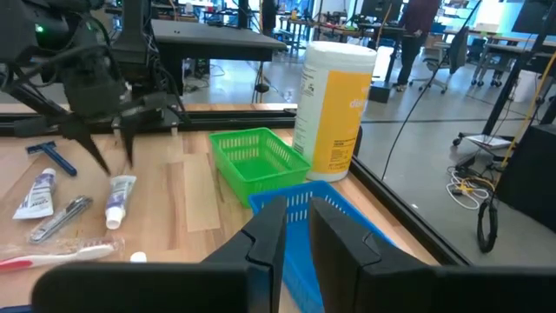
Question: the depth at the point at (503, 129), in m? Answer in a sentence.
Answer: The estimated depth of the point at (503, 129) from the camera is 3.09m.

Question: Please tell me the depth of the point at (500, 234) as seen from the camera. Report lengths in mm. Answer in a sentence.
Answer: The point at (500, 234) sits 1652mm from the camera.

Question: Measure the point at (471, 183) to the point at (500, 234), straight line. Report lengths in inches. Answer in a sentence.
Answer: Between the point at (471, 183) and the point at (500, 234), the distance is 23in.

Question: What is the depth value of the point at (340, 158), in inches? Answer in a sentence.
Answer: The point at (340, 158) sits 18in from the camera.

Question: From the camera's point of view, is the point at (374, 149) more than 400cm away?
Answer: no

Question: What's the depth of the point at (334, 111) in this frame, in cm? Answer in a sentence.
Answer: Relative to the camera, the point at (334, 111) sits at a depth of 42cm.

